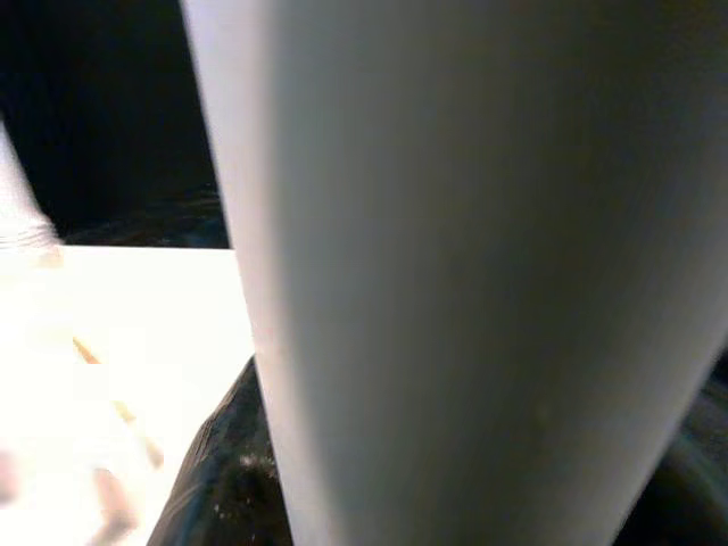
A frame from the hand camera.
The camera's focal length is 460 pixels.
the depth at the leg seen at (477,274)? Answer: 4.1 cm
Could you estimate how far point (567,361) is from the camera? Answer: 4.6 cm
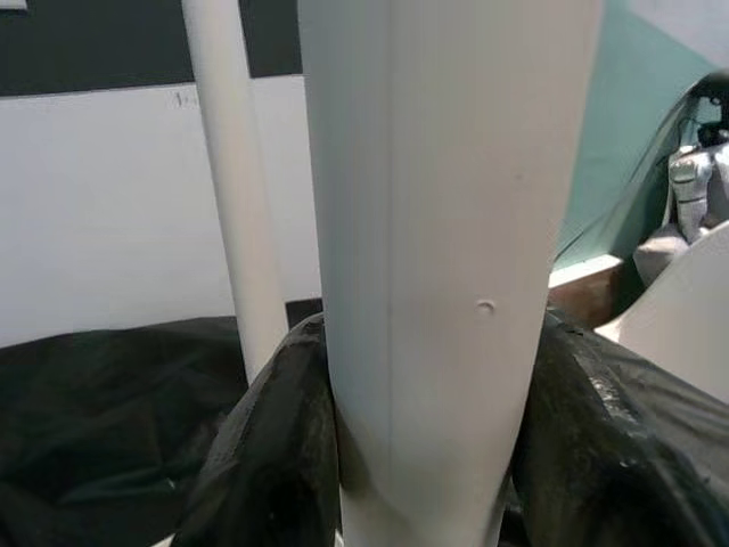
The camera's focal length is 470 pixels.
the depth at the white table leg seen at (444,228)? Answer: 5.6 cm
Could you estimate how far point (399,454) is from the camera? Answer: 6.9 cm
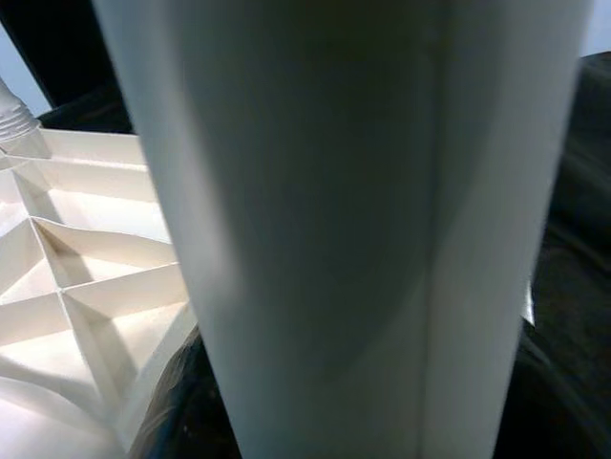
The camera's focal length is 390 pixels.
the depth at point (18,317)? Answer: 19.5 cm
Could you estimate how far the leg seen at (344,209) is from the camera? Answer: 4.7 cm
